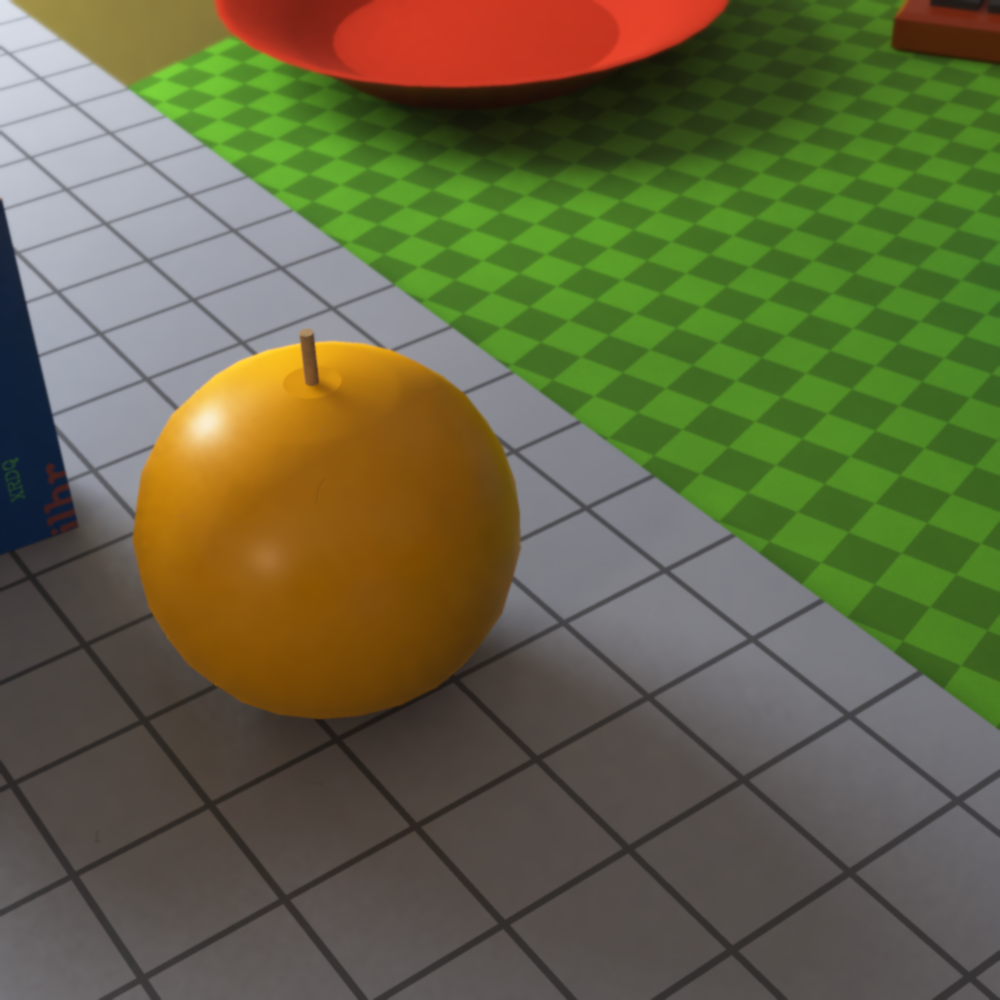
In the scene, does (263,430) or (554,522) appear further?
(554,522)

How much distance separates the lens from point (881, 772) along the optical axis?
0.307 metres

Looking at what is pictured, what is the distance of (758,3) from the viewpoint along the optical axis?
1.985 ft

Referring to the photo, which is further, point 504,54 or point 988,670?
point 504,54

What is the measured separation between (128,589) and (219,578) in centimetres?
7.7

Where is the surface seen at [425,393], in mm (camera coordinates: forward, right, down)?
(300, -13, -19)

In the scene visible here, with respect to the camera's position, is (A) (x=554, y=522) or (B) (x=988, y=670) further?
(A) (x=554, y=522)

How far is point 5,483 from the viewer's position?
355 millimetres

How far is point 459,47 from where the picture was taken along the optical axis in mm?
572

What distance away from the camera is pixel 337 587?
0.923 ft

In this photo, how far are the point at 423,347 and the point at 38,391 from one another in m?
0.110

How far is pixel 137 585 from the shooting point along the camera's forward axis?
1.166 ft

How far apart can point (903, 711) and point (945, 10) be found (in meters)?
0.322

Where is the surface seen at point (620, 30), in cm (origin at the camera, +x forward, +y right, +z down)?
(57.9, 4.1, -16.1)

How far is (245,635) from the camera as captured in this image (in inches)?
11.27

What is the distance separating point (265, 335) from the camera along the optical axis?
0.432 meters

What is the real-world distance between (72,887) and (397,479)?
9.1 cm

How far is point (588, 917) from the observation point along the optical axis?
28.4cm

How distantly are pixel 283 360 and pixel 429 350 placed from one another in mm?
124

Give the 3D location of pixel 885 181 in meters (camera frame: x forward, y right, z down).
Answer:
(0.495, 0.113, -0.093)

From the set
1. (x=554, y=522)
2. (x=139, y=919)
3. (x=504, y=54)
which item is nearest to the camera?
(x=139, y=919)

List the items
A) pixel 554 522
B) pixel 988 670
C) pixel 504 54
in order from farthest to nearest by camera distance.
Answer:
pixel 504 54
pixel 554 522
pixel 988 670

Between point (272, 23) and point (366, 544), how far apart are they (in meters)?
0.335
